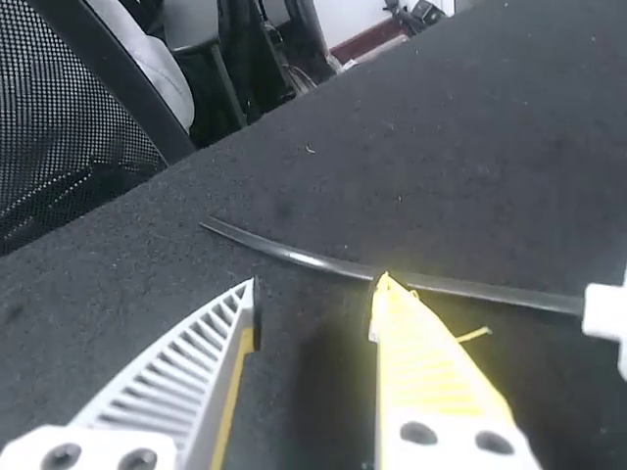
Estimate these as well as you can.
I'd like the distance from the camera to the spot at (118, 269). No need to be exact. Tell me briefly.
Around 186mm.
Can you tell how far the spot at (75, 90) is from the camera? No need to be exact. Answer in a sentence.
That's 404mm.
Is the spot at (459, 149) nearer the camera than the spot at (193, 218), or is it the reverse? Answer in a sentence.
The spot at (459, 149) is nearer.
